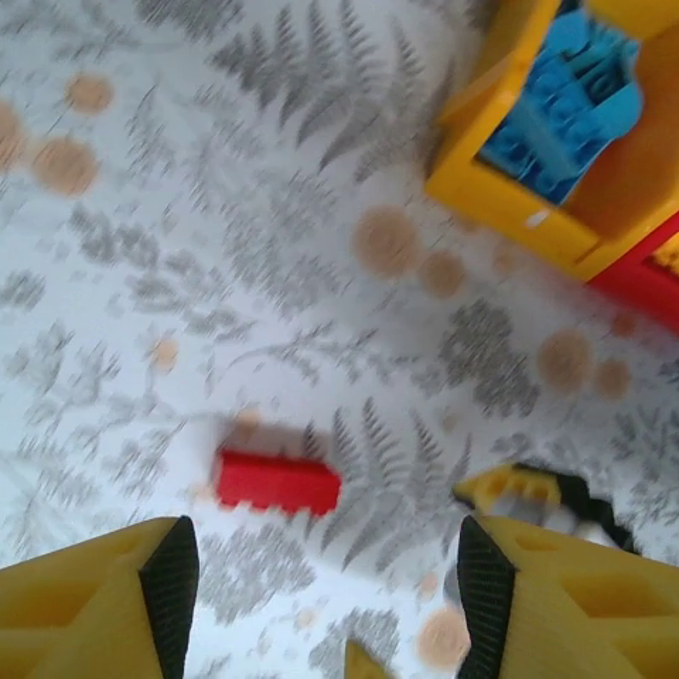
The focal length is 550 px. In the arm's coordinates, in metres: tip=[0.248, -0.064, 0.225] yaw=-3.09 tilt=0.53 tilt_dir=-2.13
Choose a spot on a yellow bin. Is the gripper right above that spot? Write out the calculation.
Yellow bin: at (638, 183)
Spot straight below the gripper: (199, 398)
Offset right in the picture ≈ 0.240 m
Offset up in the picture ≈ 0.116 m
Picture right, in the arm's axes = (cos(yaw), sin(yaw)) = (cos(-3.09), sin(-3.09)) = (-0.999, -0.052)
Picture up, in the arm's axes = (-sin(yaw), cos(yaw)) = (0.052, -0.999)
Move = offset right × picture right + offset up × picture up = 0.240 × (-0.999, -0.052) + 0.116 × (0.052, -0.999) = (-0.234, -0.128) m
New position = tip + move = (0.248, -0.064) + (-0.234, -0.128) = (0.014, -0.192) m
Length of the move = √((-0.234)² + (-0.128)²) = 0.267 m
Lined up (within 0.02 m)? 0.267 ≥ 0.02, so no
